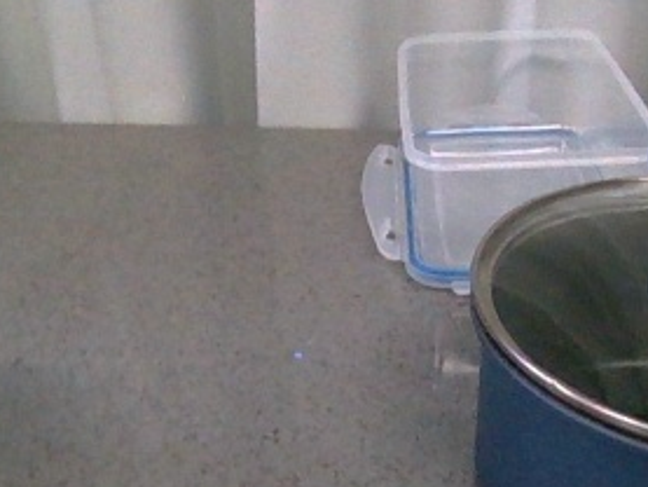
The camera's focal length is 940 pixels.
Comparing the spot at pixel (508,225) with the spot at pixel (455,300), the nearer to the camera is the spot at pixel (508,225).
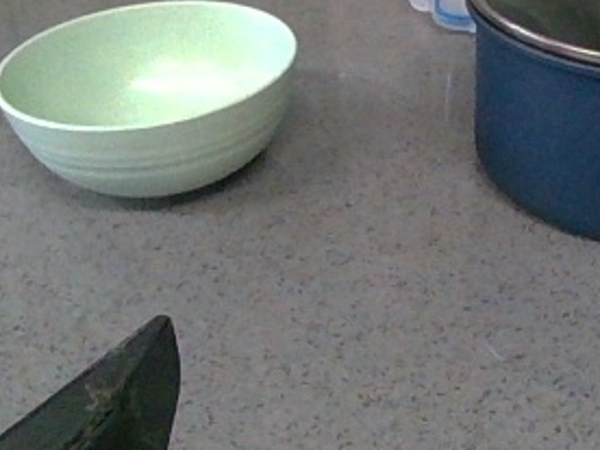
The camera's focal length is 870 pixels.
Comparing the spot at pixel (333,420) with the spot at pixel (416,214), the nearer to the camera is the spot at pixel (333,420).
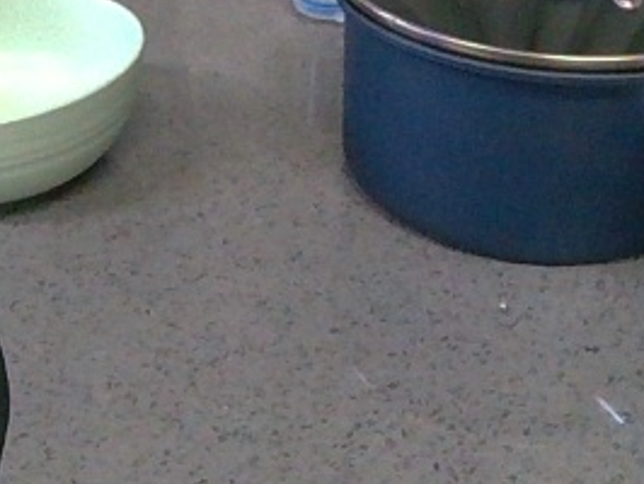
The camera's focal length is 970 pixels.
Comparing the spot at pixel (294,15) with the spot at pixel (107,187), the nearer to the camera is the spot at pixel (107,187).
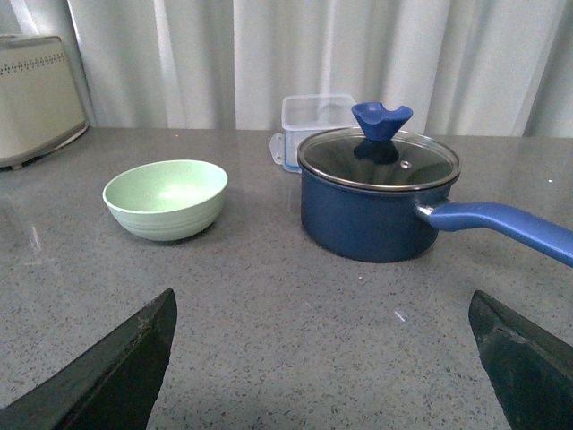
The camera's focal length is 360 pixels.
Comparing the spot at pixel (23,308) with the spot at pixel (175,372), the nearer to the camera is the spot at pixel (175,372).
